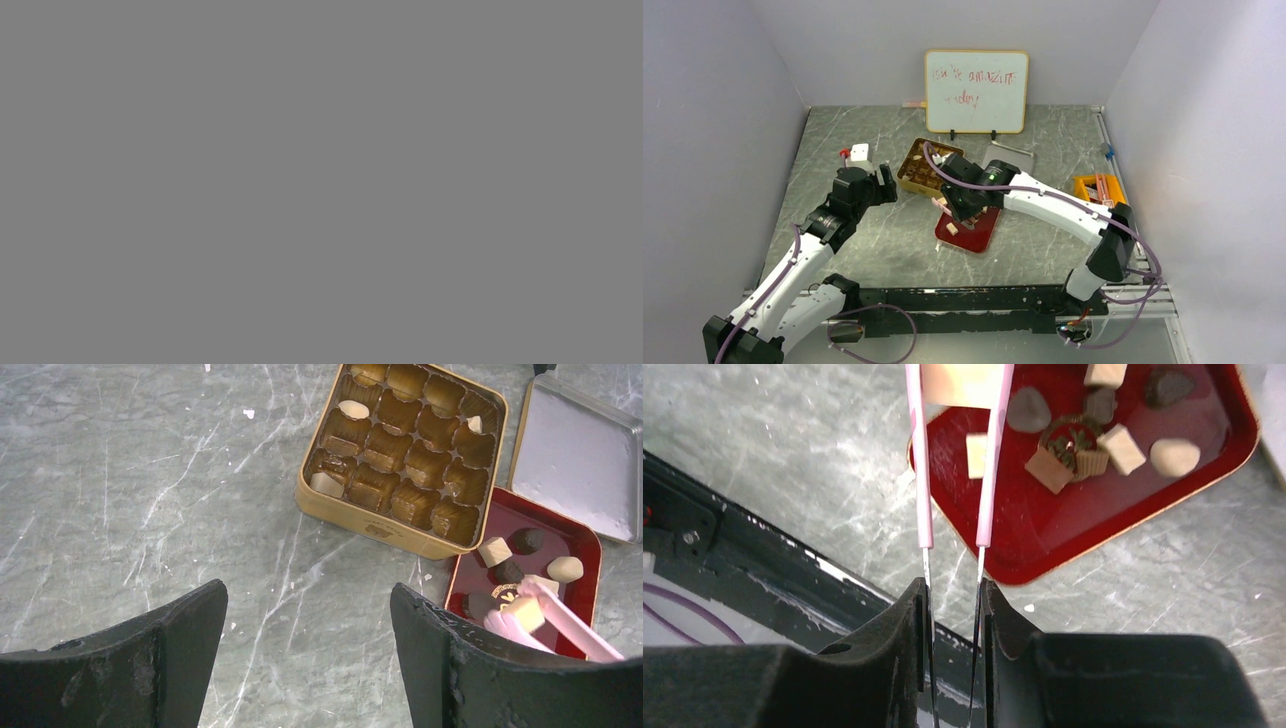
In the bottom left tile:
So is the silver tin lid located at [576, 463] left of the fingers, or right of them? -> Right.
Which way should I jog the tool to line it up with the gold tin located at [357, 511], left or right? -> Right.
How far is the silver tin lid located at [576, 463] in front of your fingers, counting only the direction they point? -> About 26.9 cm.
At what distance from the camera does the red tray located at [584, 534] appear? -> About 37.9 cm.
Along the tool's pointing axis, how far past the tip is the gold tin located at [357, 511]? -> About 13.4 cm.
